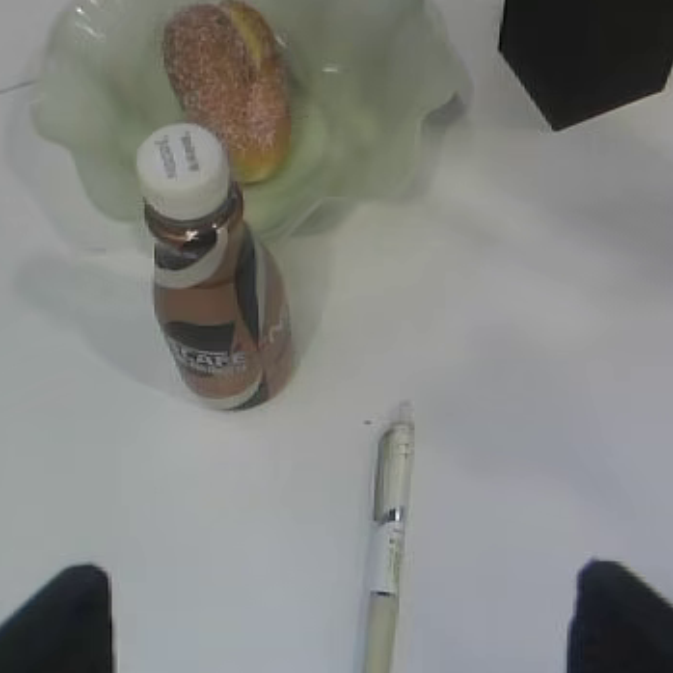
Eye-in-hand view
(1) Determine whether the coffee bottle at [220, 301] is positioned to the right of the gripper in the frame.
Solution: no
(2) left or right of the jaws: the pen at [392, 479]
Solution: Right, as far as I can tell.
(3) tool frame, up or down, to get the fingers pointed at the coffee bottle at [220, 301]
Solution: Move down.
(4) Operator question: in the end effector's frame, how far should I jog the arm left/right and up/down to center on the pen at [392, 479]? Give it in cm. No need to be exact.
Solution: Move the gripper 3 centimetres to the right and 13 centimetres down.
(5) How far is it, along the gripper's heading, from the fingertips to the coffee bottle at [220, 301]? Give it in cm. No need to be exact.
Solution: Looks like 27 centimetres.
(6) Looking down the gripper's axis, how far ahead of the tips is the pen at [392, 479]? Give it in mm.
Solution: 294 millimetres from the fingertips.
